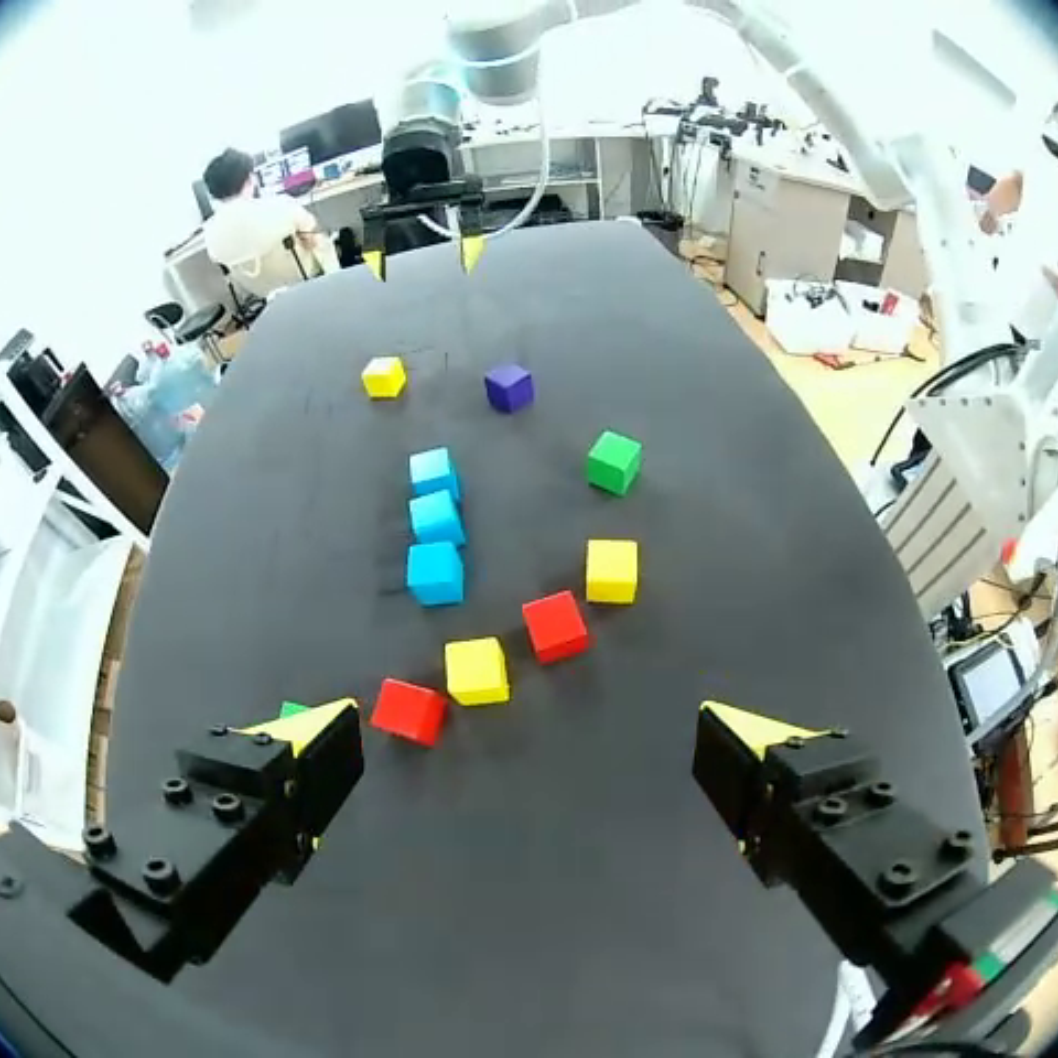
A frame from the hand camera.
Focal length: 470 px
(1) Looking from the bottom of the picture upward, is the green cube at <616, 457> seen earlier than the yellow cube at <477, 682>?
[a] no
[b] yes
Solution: a
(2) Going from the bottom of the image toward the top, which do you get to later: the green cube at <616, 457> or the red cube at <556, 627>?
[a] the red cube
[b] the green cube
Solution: b
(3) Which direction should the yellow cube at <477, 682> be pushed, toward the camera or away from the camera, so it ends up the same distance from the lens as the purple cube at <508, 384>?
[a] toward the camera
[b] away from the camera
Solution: b
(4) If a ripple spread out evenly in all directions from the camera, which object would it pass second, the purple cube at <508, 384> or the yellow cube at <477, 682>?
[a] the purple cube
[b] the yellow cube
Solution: a
